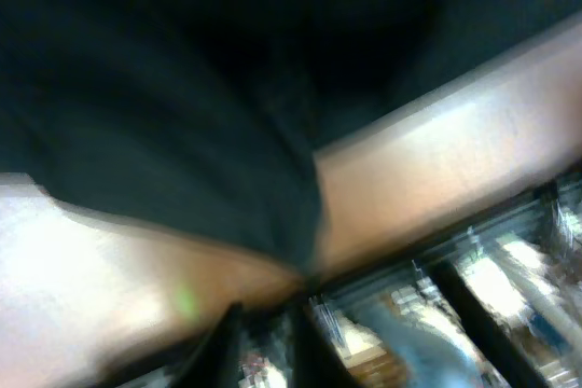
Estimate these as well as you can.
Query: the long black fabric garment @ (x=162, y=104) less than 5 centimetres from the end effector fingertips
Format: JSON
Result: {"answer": false}
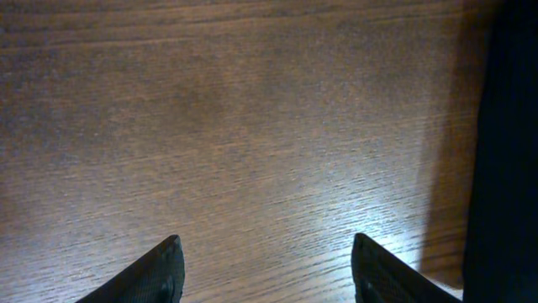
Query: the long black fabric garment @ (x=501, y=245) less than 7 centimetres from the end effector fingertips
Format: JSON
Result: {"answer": false}
